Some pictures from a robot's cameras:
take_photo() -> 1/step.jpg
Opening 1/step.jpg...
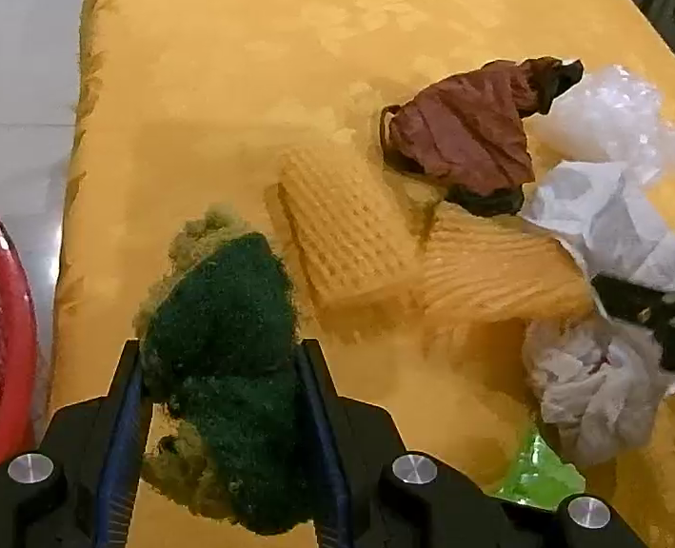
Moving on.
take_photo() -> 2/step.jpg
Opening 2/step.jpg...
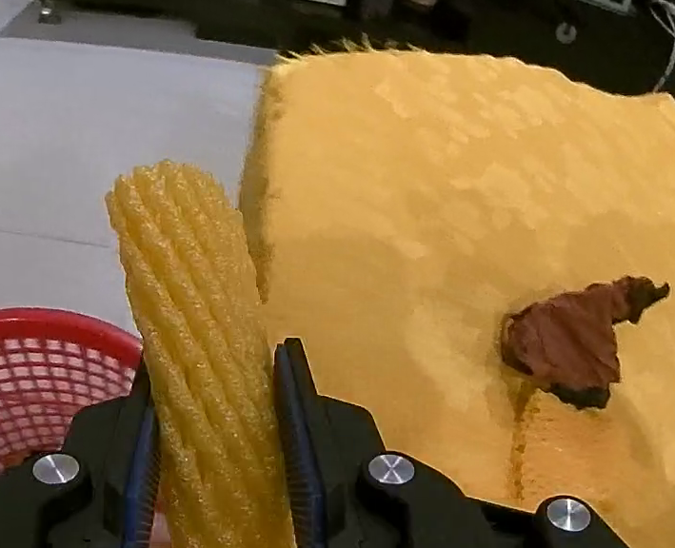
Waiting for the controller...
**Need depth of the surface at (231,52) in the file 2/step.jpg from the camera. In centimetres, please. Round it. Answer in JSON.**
{"answer_cm": 132}

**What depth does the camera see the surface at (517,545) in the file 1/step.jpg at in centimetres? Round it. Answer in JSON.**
{"answer_cm": 7}

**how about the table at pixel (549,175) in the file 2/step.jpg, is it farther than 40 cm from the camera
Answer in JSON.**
{"answer": true}

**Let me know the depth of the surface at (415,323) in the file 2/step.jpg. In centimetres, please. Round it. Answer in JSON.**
{"answer_cm": 37}

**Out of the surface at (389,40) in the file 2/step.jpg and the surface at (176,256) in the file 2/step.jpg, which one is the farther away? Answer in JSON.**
{"answer": "surface at (389,40) in the file 2/step.jpg"}

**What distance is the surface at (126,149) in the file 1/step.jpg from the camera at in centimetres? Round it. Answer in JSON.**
{"answer_cm": 26}

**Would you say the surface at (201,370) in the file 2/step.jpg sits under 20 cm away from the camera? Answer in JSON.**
{"answer": true}

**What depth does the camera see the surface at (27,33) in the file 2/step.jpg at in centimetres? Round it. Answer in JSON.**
{"answer_cm": 123}

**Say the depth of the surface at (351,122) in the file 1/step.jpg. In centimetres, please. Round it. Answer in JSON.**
{"answer_cm": 32}

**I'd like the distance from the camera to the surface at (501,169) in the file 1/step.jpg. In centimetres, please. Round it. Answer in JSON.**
{"answer_cm": 29}

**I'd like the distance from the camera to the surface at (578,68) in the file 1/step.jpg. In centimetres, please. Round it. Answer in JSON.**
{"answer_cm": 27}

